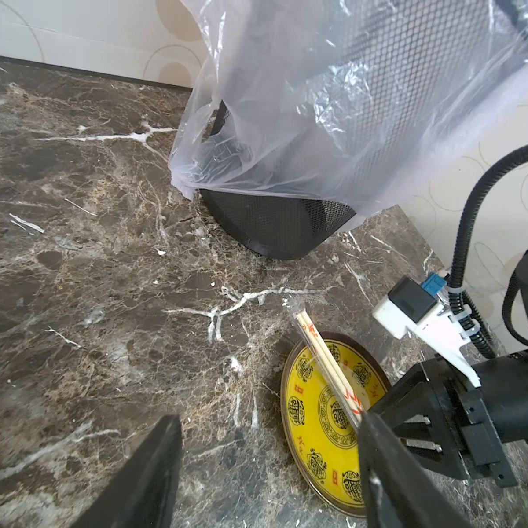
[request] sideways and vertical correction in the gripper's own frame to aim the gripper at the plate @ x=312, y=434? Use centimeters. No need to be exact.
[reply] right: 4 and down: 16
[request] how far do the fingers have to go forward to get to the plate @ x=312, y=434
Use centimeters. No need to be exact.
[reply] 11
